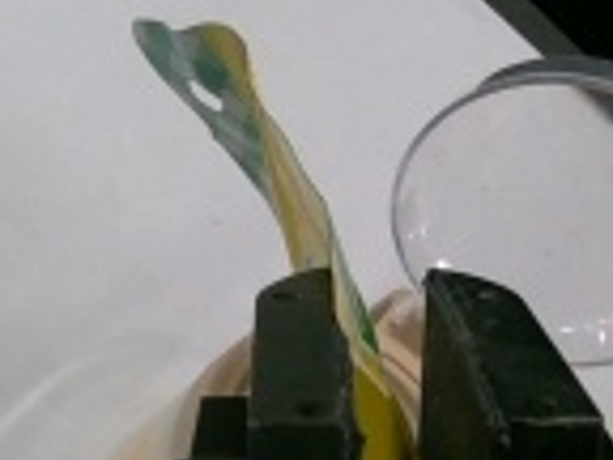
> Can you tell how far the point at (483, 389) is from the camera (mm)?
83 millimetres.
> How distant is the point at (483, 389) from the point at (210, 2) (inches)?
13.6 inches.
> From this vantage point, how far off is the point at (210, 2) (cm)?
40.7 centimetres.
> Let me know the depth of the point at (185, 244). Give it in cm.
34.7 centimetres.
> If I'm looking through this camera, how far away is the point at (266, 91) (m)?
0.399 metres.
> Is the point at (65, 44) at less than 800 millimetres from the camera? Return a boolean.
True
